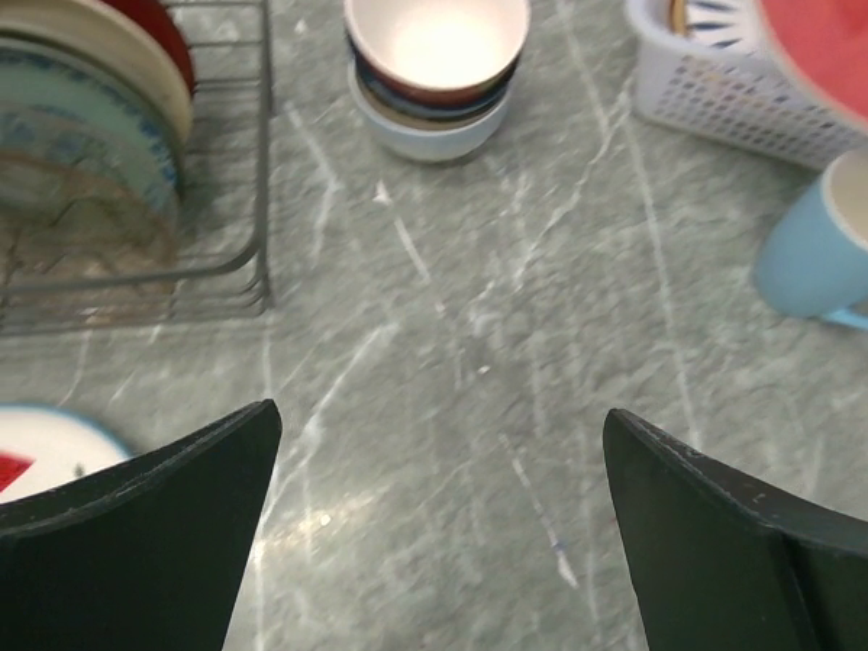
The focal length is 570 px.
To grab the light blue mug, should the operator jog the gripper to the left or right, as seen in the camera image?
=> Right
If a spotlight crossed the photo starting at the left edge, would it light the white lattice plastic bin at column 732, row 97 before or after lighting the centre?
=> After
